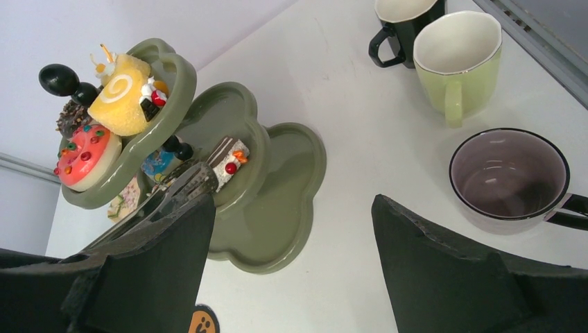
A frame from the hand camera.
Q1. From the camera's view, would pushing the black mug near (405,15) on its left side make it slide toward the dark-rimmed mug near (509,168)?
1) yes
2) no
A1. 1)

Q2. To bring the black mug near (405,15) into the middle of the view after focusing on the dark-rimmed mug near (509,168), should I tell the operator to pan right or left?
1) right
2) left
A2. 2)

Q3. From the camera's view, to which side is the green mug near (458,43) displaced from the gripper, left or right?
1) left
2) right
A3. 2)

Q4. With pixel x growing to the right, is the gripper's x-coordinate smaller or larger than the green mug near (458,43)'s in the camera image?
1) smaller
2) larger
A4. 1)

